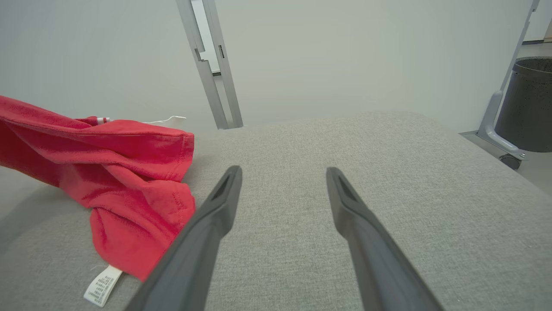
In the real scene, the grey wheeled frame leg at 489,115 and the point at 367,263 are separated by 112.5 cm, point to point.
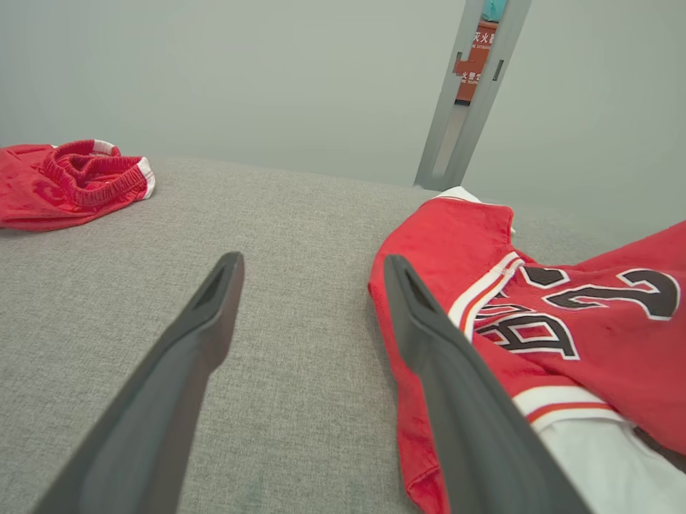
In the real scene, the point at 394,153 and the garment at 617,335 are separated by 57.3 cm, point to point.
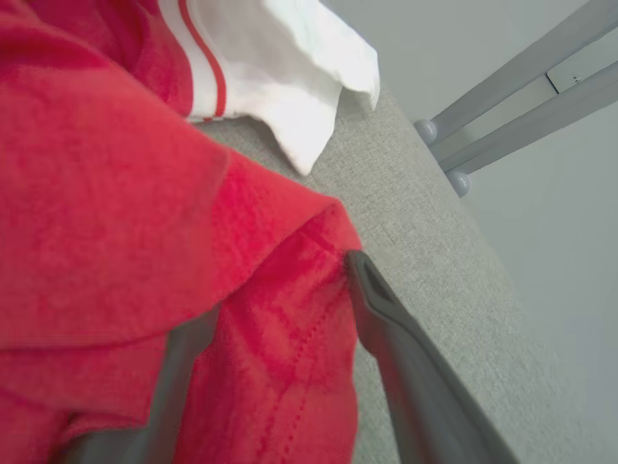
In the real scene, the point at 205,60 and the point at 467,258 are separated by 18.8 cm, point to point.
